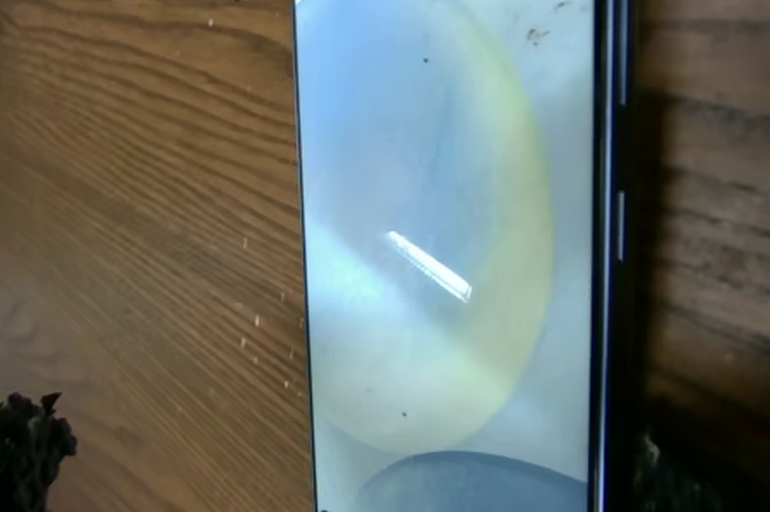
Lining my fingers up with the phone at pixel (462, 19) takes a sideways move of 2 cm to the right.
For pointing at the phone, the required shift in the wrist image is up.
The phone is at a depth of 9 cm.
